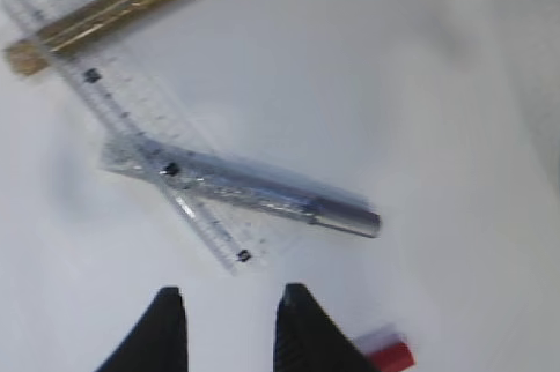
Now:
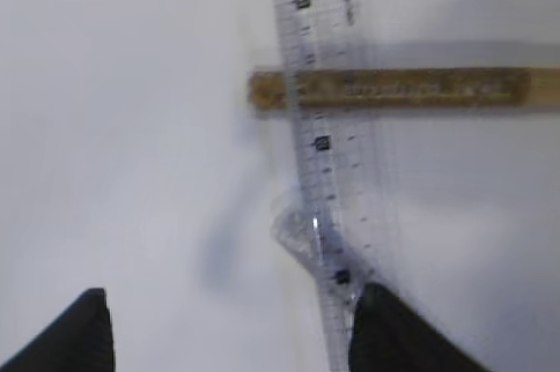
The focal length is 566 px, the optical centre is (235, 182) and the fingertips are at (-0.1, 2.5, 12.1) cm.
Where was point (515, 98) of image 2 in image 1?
out of view
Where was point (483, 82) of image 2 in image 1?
out of view
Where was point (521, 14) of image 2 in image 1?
out of view
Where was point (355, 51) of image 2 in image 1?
out of view
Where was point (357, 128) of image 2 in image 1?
[112, 50]
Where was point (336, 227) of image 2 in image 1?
[143, 134]
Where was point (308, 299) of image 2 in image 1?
[156, 200]
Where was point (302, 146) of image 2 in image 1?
[78, 85]
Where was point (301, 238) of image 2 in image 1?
[123, 159]
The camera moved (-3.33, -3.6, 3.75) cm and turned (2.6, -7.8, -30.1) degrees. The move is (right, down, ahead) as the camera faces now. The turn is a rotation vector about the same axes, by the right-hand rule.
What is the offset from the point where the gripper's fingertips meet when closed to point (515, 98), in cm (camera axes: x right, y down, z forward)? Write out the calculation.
Match in image 1: out of view, so can't triangulate
Estimated depth ≈ 19.9 cm
Right of the camera ≈ 9.7 cm
Down from the camera ≈ -2.9 cm
From the fingertips = (right, down, depth) − fingertips = (9.7, -2.9, 19.9) − (-0.1, 2.5, 12.1) = (9.8, -5.4, 7.8) cm
If I closed now, would that point be between the fingertips? no
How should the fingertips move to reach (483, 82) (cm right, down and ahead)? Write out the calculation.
Match in image 1: out of view, so can't triangulate
Estimated depth ≈ 19.9 cm
Right of the camera = (x − centre x) × depth ÷ focal length = (483 − 235) × 19.9 ÷ 566 = 8.7 cm
Down from the camera = (y − centre y) × depth ÷ focal length = (82 − 182) × 19.9 ÷ 566 = -3.5 cm
From the fingertips = (right, down, depth) − fingertips = (8.7, -3.5, 19.9) − (-0.1, 2.5, 12.1) = (8.8, -6.0, 7.8) cm
If I closed now, would that point be between the fingertips? no
